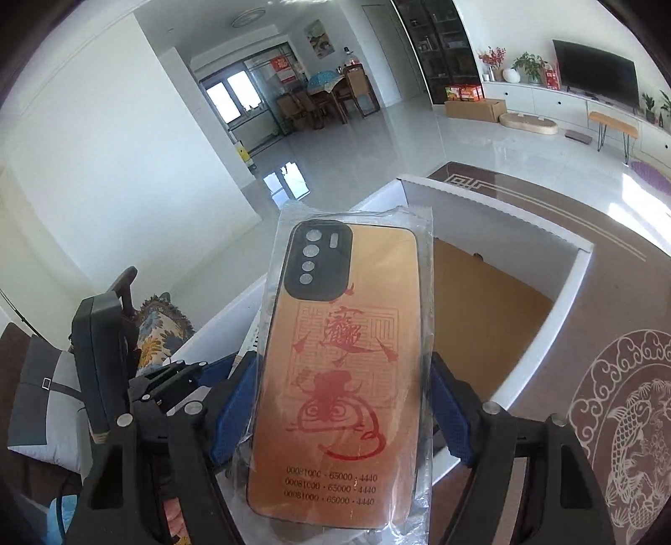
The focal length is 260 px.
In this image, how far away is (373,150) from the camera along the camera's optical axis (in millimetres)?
2296

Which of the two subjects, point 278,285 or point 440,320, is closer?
point 278,285

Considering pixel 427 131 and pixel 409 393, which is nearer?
pixel 409 393

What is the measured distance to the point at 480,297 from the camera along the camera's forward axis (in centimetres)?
29.2

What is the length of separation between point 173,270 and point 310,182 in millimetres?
1450

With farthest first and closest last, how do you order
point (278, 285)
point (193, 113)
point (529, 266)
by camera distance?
1. point (193, 113)
2. point (529, 266)
3. point (278, 285)

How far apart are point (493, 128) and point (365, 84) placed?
2.354 m

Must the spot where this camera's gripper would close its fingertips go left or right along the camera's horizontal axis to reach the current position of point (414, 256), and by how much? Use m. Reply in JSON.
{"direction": "right", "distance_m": 0.040}

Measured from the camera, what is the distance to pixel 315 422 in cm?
9.8

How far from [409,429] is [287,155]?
3907 millimetres

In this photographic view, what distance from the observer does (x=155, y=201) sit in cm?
140.1

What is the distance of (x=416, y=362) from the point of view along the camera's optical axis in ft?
0.360

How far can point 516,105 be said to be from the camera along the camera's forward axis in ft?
5.366

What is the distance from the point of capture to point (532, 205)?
0.350 m

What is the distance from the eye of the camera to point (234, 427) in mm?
73

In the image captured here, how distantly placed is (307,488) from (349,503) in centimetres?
1.8

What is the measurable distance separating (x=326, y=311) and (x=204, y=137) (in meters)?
1.893

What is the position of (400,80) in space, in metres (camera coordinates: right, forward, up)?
(1.013, 3.163, 3.424)

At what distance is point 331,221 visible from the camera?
149mm

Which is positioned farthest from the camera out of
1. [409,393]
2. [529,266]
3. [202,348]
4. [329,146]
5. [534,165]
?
[329,146]

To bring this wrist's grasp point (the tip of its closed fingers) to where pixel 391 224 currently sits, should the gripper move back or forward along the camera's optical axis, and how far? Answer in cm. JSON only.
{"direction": "forward", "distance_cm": 2.0}

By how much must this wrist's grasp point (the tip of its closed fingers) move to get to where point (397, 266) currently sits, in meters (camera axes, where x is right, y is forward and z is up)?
(0.029, 0.004, 0.048)

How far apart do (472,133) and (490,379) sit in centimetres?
242.8

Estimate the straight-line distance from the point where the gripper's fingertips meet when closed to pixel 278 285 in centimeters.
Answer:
5.0

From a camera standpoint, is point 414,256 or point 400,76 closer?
point 414,256

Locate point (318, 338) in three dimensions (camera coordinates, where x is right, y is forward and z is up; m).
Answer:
(-0.009, 0.115, -0.023)

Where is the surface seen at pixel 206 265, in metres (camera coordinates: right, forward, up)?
(-1.073, 1.895, 0.179)
